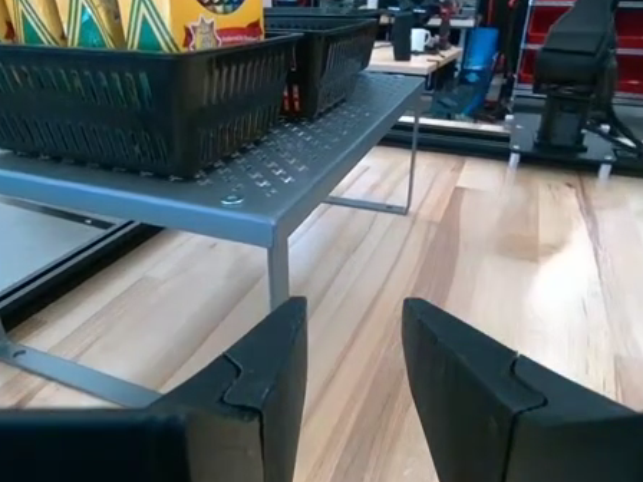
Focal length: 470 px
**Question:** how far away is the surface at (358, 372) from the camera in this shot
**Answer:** approximately 290 millimeters

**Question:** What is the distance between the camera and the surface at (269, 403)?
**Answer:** approximately 64 millimeters

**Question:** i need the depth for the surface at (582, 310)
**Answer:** approximately 345 millimeters

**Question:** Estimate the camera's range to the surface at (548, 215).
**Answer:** approximately 489 millimeters

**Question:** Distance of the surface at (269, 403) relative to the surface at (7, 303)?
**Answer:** approximately 330 millimeters

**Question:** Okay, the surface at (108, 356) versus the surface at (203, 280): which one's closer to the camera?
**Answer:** the surface at (108, 356)

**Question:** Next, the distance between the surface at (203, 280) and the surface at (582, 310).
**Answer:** approximately 293 millimeters

